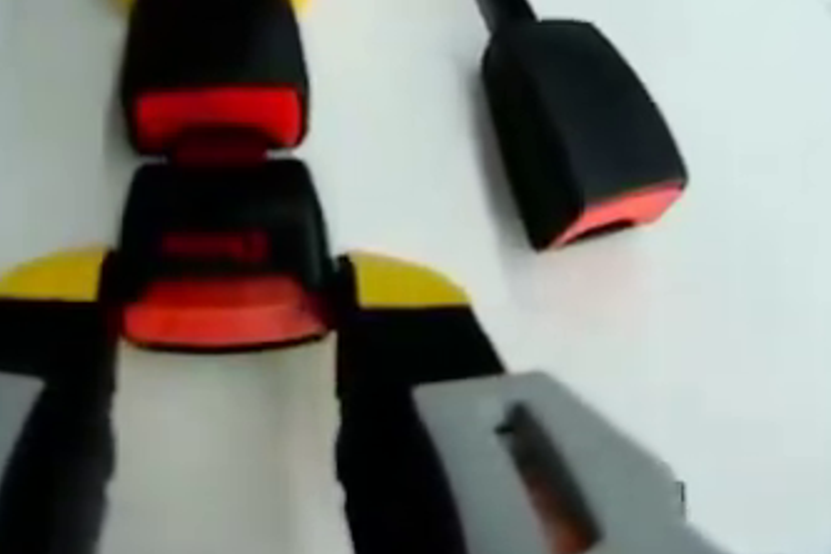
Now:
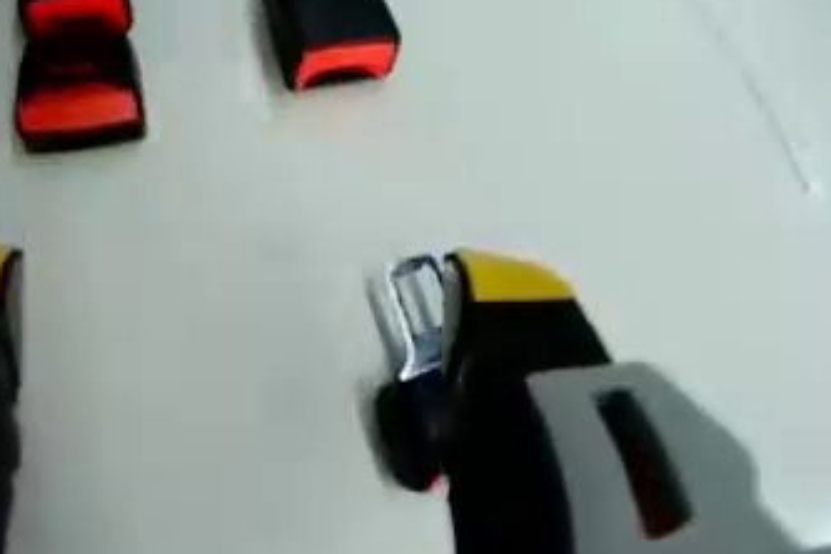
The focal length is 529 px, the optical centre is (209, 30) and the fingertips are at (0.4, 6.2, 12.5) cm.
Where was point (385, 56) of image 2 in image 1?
[669, 202]
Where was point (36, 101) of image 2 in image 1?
[154, 298]
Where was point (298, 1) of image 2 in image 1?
[557, 118]
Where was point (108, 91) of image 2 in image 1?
[270, 290]
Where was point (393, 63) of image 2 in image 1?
[668, 207]
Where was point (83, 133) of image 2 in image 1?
[229, 343]
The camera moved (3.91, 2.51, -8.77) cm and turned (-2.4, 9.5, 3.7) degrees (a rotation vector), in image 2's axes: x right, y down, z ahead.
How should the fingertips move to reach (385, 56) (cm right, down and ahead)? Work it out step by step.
Same point in image 1: (669, 202)
Lens distortion: too large to triangulate
Depth ≈ 21.5 cm
Right of the camera ≈ 7.5 cm
Down from the camera ≈ 1.1 cm
From the fingertips = (right, down, depth) - fingertips = (7.5, 1.1, 21.5) - (0.4, 6.2, 12.5) = (7.1, -5.1, 9.0) cm
If I closed now, would that point be between the fingertips? no
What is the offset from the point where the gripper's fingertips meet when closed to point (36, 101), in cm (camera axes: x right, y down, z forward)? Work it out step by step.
Same point in image 1: (154, 298)
Lens distortion: large, but it has little effect on this depth
Without the rotation = (154, 298) rotated by (2.4, -9.5, -3.7) degrees = (82, 284)
Parallax in y = 284 - 101 = 183 px
Pixels from centre = 284 - 30 = 254 px
Depth = (focal length * move down - pixels from centre * move ahead) / parallax = (529 * 2.51 - 254 * (-8.77)) / 183 = (1327.79 - (-2227.58)) / 183 = 3555.37 / 183 = 19.4 cm
Right of the camera ≈ -6.7 cm
Down from the camera ≈ 2.7 cm
From the fingertips = (right, down, depth) - fingertips = (-6.7, 2.7, 19.4) - (0.4, 6.2, 12.5) = (-7.1, -3.5, 6.9) cm
If I closed now, would that point be between the fingertips? no
